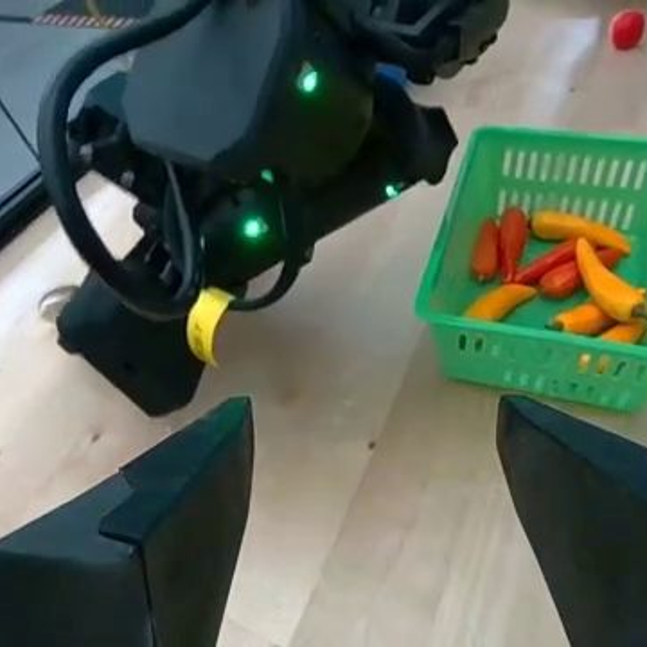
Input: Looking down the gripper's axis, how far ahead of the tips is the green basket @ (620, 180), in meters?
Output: About 0.231 m
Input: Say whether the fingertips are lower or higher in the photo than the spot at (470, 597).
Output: Higher
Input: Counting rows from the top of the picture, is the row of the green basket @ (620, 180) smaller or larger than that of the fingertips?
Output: Smaller
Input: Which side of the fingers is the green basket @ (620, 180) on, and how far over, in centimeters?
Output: Right: 15.5 cm
